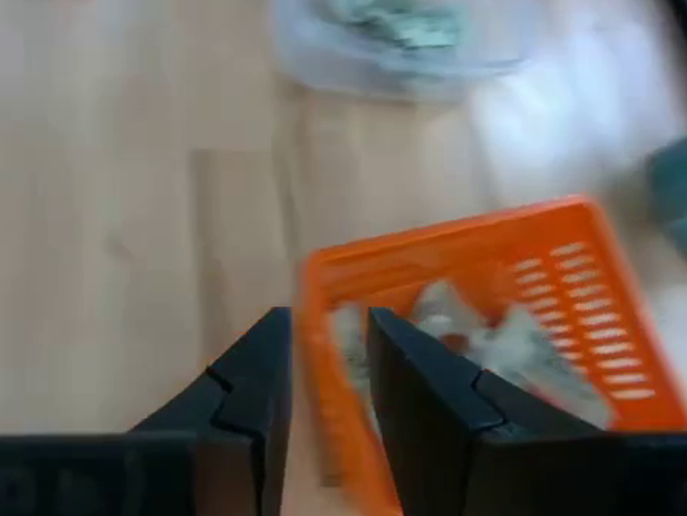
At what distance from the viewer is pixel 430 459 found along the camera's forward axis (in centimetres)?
7.7

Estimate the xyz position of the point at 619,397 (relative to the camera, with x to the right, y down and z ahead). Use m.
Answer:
(0.126, 0.064, 0.245)

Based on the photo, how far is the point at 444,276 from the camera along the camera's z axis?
261 millimetres

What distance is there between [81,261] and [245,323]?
7.3 cm

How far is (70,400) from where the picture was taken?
0.18 m

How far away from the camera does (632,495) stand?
0.04 m

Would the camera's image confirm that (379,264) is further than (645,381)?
No

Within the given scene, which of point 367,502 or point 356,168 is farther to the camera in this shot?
point 356,168

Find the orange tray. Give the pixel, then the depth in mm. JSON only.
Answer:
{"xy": [480, 329], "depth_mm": 244}

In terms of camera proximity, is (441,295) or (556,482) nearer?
(556,482)

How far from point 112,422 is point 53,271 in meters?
0.06

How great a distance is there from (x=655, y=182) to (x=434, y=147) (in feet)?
0.54

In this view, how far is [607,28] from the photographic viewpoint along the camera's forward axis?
0.40 m

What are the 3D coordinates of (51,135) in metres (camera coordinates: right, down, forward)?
(-0.128, -0.054, 0.208)

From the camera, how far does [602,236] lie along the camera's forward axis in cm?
24.2

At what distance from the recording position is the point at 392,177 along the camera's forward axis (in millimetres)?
275

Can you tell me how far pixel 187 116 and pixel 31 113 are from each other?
69mm

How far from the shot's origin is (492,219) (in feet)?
0.72
